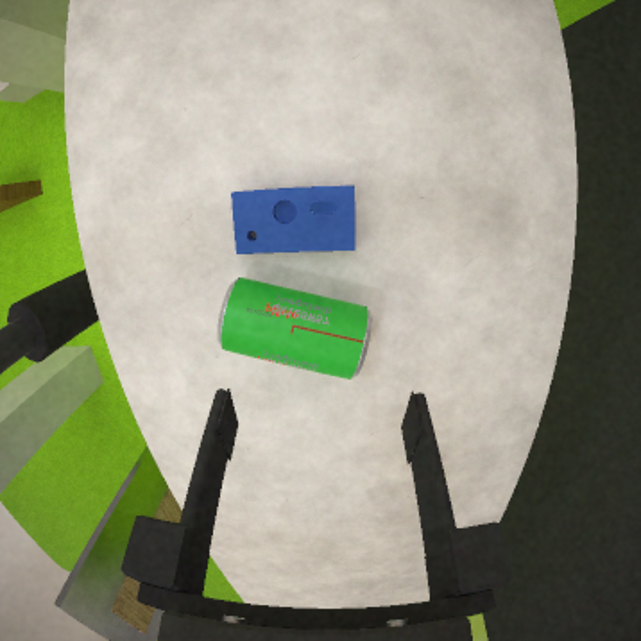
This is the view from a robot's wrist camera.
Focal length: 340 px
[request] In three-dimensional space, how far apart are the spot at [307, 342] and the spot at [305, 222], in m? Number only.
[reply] 0.10
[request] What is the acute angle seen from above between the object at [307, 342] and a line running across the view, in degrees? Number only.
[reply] 13
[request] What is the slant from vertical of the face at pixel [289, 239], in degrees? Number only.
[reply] 90
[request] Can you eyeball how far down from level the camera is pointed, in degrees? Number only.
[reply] 67
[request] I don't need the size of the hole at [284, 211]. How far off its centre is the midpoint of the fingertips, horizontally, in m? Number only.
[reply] 0.07
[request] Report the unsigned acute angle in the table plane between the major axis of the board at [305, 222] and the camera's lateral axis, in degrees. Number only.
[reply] 2
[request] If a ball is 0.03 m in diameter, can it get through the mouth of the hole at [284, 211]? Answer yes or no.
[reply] No
